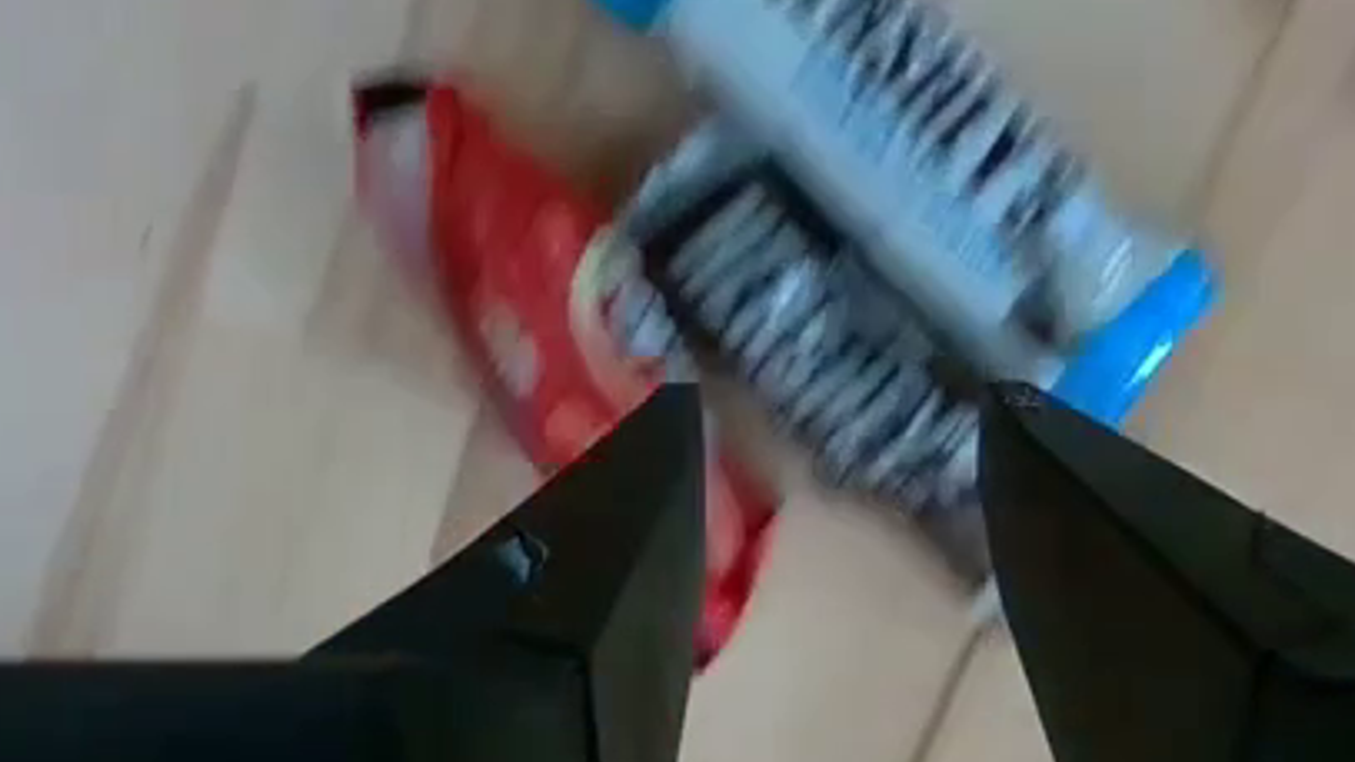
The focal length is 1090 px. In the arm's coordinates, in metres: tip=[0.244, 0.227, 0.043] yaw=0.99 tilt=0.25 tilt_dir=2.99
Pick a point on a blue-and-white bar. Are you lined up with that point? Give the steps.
Blue-and-white bar: at (893, 114)
Spot straight below the gripper: (872, 369)
Offset right in the picture: about 0.003 m
Offset up in the picture: about 0.032 m
Picture right, in the arm's axes = (cos(yaw), sin(yaw)) = (cos(0.99), sin(0.99)) = (0.549, 0.836)
Picture up, in the arm's axes = (-sin(yaw), cos(yaw)) = (-0.836, 0.549)
Move = offset right * picture right + offset up * picture up = 0.003 * (0.549, 0.836) + 0.032 * (-0.836, 0.549) = (-0.025, 0.020) m
Goal = tip + move = (0.244, 0.227) + (-0.025, 0.020) = (0.219, 0.247) m
Distance to move = sqrt((-0.025)^2 + 0.020^2) = 0.032 m
Lined up (within 0.02 m)? 0.032 >= 0.02, so no
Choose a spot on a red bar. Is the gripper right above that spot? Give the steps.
Red bar: at (541, 331)
Spot straight below the gripper: (872, 369)
Offset right in the picture: about -0.040 m
Offset up in the picture: about 0.006 m
Picture right, in the arm's axes = (cos(yaw), sin(yaw)) = (cos(0.99), sin(0.99)) = (0.549, 0.836)
Picture up, in the arm's axes = (-sin(yaw), cos(yaw)) = (-0.836, 0.549)
Move = offset right * picture right + offset up * picture up = -0.040 * (0.549, 0.836) + 0.006 * (-0.836, 0.549) = (-0.027, -0.030) m
Goal = tip + move = (0.244, 0.227) + (-0.027, -0.030) = (0.217, 0.197) m
Distance to move = sqrt((-0.027)^2 + (-0.030)^2) = 0.040 m
Lined up (within 0.02 m)? 0.040 >= 0.02, so no
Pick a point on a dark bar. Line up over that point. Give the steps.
Dark bar: at (807, 331)
Spot straight below the gripper: (872, 369)
Offset right in the picture: about -0.008 m
Offset up in the picture: about 0.004 m
Picture right, in the arm's axes = (cos(yaw), sin(yaw)) = (cos(0.99), sin(0.99)) = (0.549, 0.836)
Picture up, in the arm's axes = (-sin(yaw), cos(yaw)) = (-0.836, 0.549)
Move = offset right * picture right + offset up * picture up = -0.008 * (0.549, 0.836) + 0.004 * (-0.836, 0.549) = (-0.008, -0.004) m
Goal = tip + move = (0.244, 0.227) + (-0.008, -0.004) = (0.236, 0.223) m
Distance to move = sqrt((-0.008)^2 + (-0.004)^2) = 0.009 m
Lined up before moving (within 0.02 m)? 0.009 < 0.02, so yes
